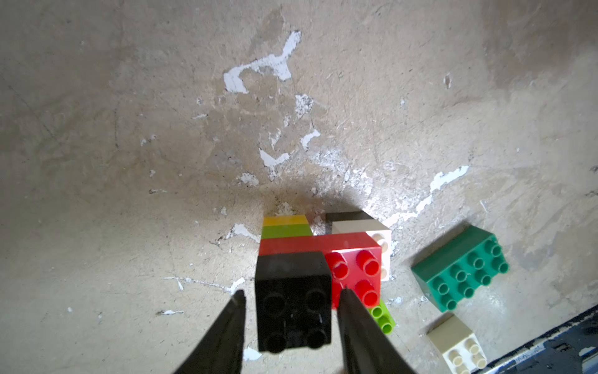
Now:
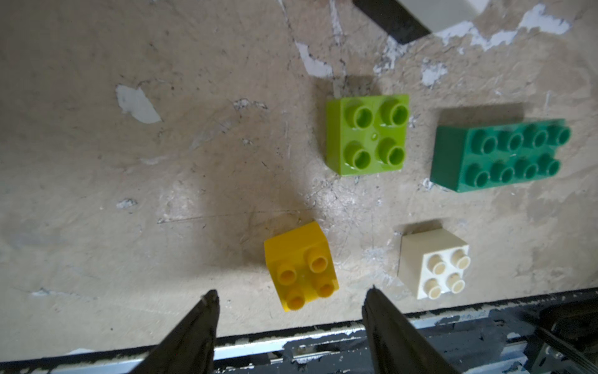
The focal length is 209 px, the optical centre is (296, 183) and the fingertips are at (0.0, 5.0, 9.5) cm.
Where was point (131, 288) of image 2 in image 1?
out of view
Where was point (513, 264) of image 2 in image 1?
[540, 302]
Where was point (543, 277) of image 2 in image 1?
[581, 296]
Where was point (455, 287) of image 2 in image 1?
[479, 363]
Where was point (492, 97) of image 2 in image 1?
[439, 231]
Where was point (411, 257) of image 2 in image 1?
[439, 349]
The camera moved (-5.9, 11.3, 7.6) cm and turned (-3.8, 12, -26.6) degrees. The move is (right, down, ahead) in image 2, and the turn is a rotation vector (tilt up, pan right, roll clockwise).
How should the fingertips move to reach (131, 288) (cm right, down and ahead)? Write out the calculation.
Same point in image 1: out of view, so can't triangulate
Estimated depth ≈ 11.0 cm
Right of the camera ≈ -8.7 cm
Down from the camera ≈ 5.2 cm
From the fingertips = (right, down, depth) - fingertips = (-8.7, 5.2, 11.0) - (0.0, 5.0, 9.5) = (-8.7, 0.2, 1.5) cm
Would the fingertips close on that exact spot? no
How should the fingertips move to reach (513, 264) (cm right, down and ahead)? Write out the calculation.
Same point in image 1: (540, 302)
Lens distortion: small
Without the rotation = (540, 302) rotated by (3.8, -12, 26.6) degrees = (394, 336)
Shift in x = 394 - 513 = -119 px
Pixels from centre = 394 - 296 = 98 px
Depth = (focal length × move right - pixels from centre × move ahead) / shift = (209 × (-5.9) - 98 × 7.6) / (-119) = (-1233.1 - 744.8) / (-119) = -1977.9 / (-119) = 16.6 cm
Right of the camera ≈ 17.2 cm
Down from the camera ≈ 6.0 cm
From the fingertips = (right, down, depth) - fingertips = (17.2, 6.0, 16.6) - (0.0, 5.0, 9.5) = (17.2, 1.0, 7.1) cm
Would the fingertips close on that exact spot? no
